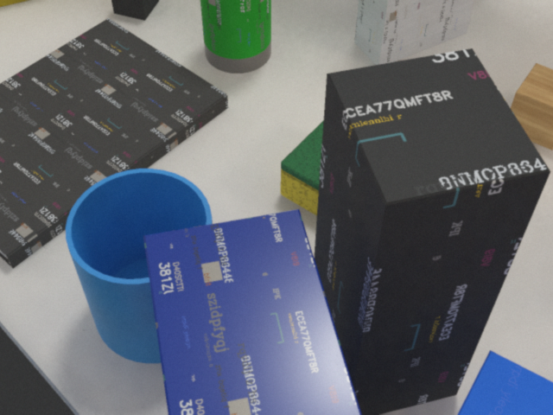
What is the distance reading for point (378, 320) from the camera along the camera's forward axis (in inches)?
13.89

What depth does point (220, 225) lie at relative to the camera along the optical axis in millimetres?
313

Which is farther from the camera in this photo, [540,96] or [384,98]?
[540,96]

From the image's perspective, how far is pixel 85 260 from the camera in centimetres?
44.8

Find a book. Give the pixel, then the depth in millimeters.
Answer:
(60,136), 559 millimeters

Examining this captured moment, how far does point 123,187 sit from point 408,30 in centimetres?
28.4

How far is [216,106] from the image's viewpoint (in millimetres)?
584

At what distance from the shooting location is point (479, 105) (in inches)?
12.48

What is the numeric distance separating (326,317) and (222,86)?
35.9cm

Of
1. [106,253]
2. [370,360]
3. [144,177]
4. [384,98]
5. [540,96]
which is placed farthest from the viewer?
[540,96]

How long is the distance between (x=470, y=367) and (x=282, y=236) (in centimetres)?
20.7

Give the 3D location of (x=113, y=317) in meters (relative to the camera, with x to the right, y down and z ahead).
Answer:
(-0.089, 0.061, 0.426)

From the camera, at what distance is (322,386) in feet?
0.884

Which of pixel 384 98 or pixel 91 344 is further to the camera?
pixel 91 344

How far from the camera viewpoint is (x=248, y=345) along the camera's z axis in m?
0.279

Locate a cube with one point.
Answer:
(546, 104)

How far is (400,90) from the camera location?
32.2cm

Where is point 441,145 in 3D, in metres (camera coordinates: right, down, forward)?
(0.065, -0.024, 0.303)

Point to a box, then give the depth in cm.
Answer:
[418, 220], 29.8 cm

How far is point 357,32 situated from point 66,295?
31.6 cm
